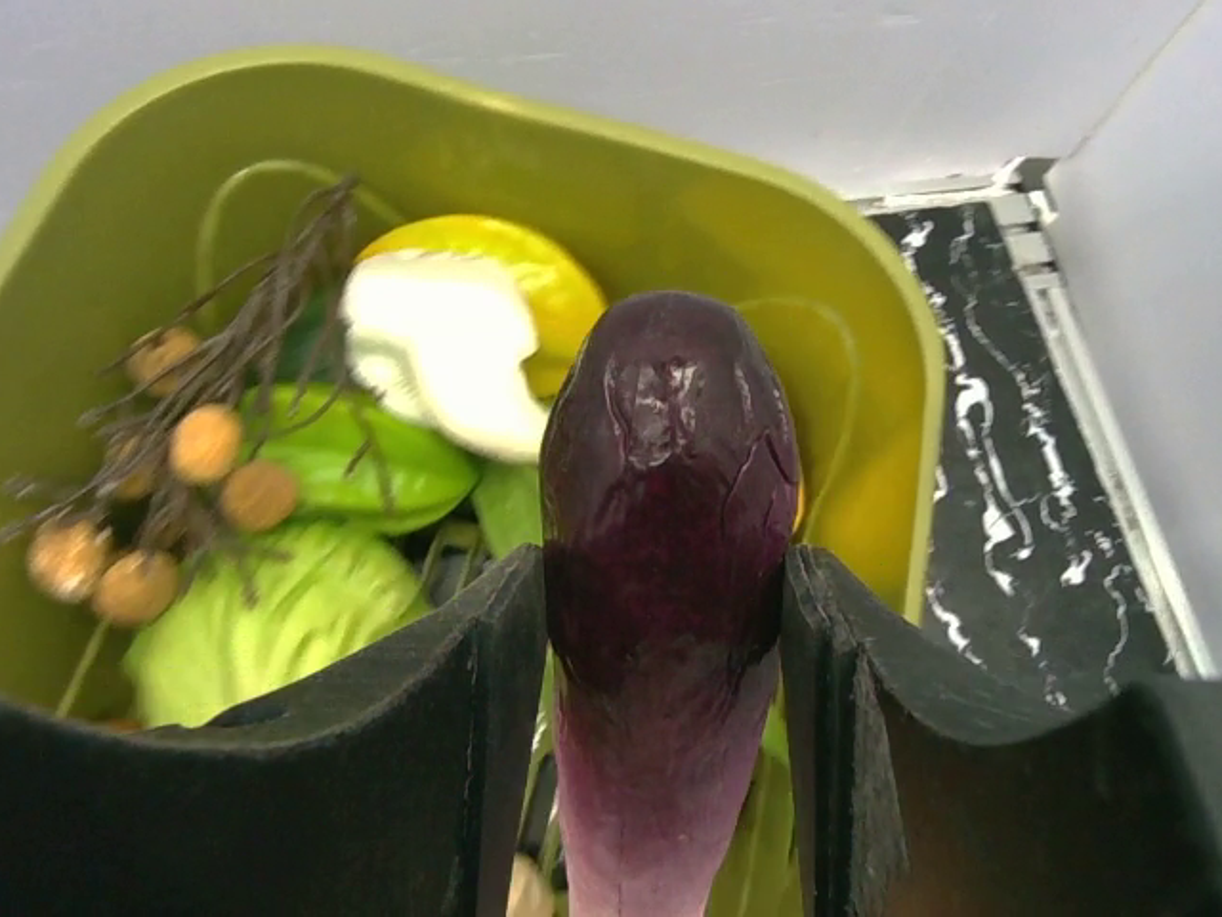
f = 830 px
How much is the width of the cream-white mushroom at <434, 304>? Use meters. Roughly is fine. About 0.07 m across.
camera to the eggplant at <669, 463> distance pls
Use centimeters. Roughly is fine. Roughly 12 cm.
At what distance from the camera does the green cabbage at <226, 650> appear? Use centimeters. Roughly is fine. 26 cm, roughly.
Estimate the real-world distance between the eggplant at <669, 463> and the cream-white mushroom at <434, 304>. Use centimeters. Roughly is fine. About 21 cm apart.
